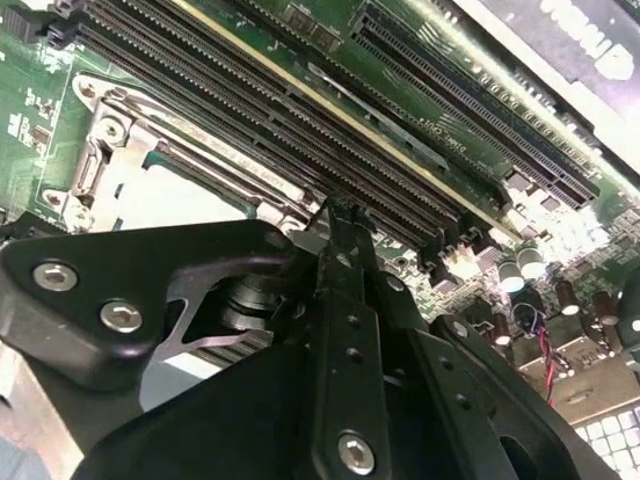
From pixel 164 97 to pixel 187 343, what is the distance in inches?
3.32

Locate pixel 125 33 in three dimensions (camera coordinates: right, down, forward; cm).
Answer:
(-5.6, -5.9, 13.1)

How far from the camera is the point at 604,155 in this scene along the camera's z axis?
6.8 centimetres

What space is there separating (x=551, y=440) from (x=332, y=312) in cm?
4.9

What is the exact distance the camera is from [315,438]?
61 mm

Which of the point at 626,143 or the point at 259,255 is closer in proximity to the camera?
the point at 626,143

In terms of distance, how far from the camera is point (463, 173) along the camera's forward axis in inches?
5.87

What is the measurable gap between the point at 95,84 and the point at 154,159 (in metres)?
0.029

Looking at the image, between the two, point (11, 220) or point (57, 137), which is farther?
point (11, 220)

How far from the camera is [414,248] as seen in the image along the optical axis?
0.551 ft

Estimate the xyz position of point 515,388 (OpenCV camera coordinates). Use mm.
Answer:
(43, 33, 100)

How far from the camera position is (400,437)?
77mm

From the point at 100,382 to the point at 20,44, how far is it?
0.125 meters

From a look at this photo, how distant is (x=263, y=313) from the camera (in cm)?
11.1

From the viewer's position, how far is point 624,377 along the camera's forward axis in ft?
0.553

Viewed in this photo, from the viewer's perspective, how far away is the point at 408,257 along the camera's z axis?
17.9cm

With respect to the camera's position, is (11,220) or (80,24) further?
(11,220)

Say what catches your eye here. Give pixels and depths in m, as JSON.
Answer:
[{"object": "cover", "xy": [96, 167], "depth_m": 0.160}]
